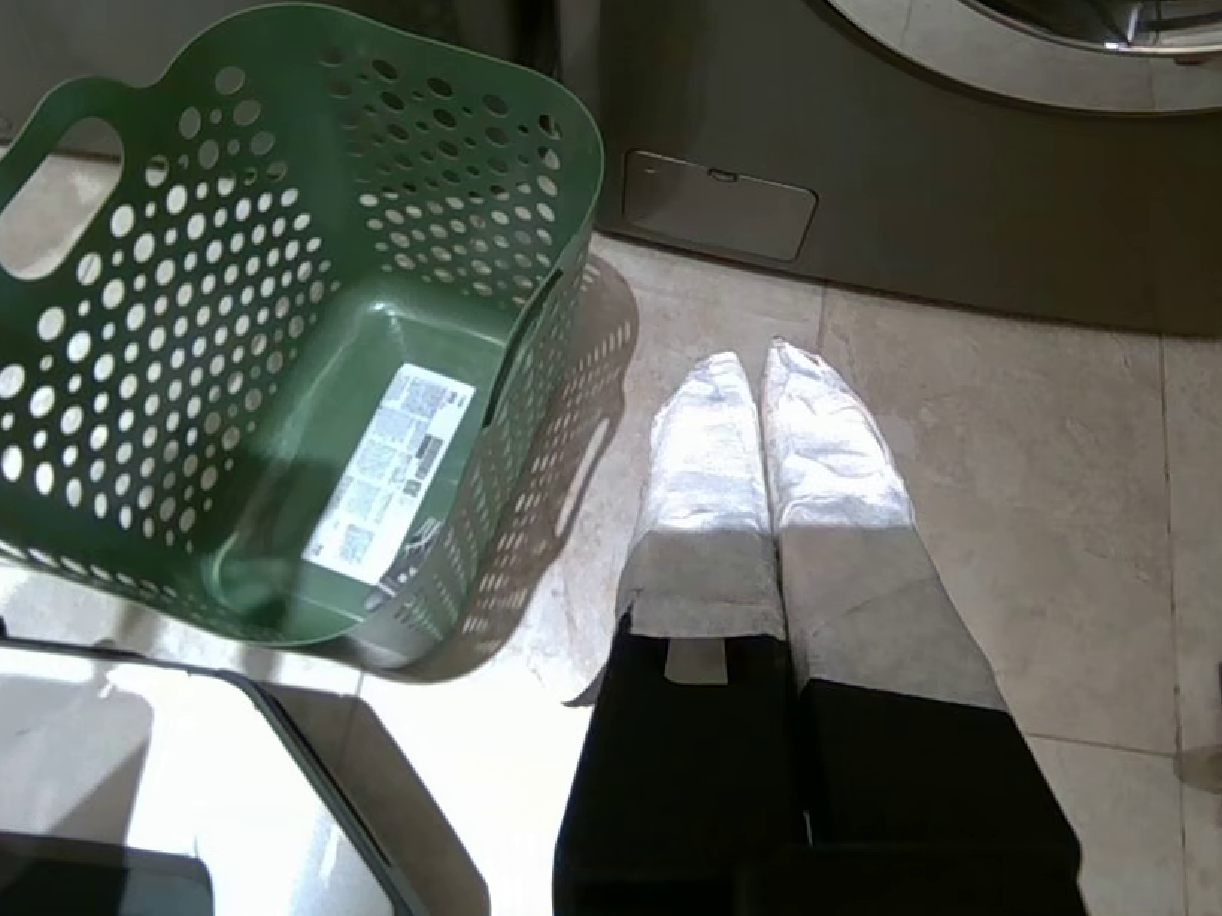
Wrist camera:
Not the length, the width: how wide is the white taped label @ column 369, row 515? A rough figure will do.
3 in
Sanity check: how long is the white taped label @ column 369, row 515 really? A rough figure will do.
8 in
